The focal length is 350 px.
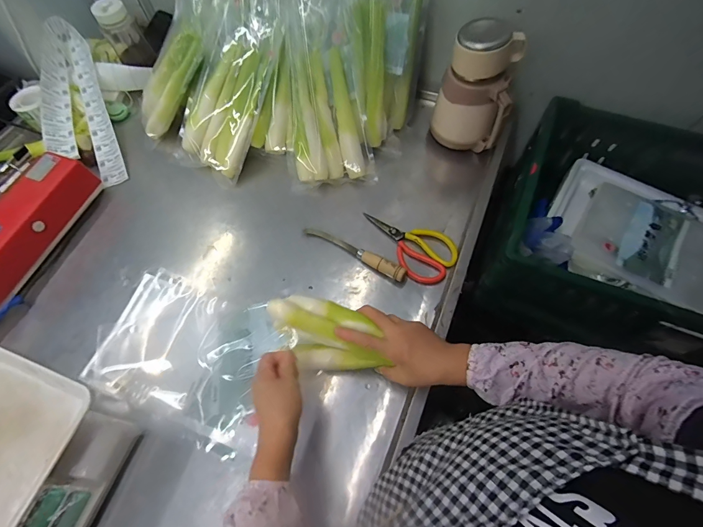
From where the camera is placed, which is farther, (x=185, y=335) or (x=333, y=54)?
(x=333, y=54)

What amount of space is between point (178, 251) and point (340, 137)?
1.277ft

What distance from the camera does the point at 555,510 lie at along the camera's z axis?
0.21 metres

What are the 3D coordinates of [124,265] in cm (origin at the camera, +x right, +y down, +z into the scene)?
(-43.9, 0.3, 65.3)

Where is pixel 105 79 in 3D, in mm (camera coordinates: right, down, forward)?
(-589, -442, 808)

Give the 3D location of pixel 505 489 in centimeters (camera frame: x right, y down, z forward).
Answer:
(9.9, 14.7, 23.3)

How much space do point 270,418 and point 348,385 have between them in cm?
17.5

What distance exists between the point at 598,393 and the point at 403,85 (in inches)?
24.02

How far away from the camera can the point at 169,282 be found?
627 mm

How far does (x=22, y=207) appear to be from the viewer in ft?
2.01

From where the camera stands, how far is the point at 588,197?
0.75 meters

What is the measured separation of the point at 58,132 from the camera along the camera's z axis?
735mm

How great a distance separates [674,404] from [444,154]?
0.60 m

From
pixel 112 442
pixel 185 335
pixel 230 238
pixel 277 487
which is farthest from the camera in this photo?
pixel 230 238

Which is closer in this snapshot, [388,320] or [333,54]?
[388,320]

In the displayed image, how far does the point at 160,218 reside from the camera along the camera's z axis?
2.287 ft

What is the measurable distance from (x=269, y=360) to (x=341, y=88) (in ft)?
1.76

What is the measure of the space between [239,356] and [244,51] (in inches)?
23.31

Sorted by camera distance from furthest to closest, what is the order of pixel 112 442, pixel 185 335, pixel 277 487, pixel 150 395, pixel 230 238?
pixel 230 238 > pixel 185 335 > pixel 150 395 > pixel 112 442 > pixel 277 487

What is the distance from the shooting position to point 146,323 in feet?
1.92

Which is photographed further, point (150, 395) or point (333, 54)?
point (333, 54)

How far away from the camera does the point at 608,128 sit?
28.29 inches

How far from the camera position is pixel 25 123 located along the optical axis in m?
0.81
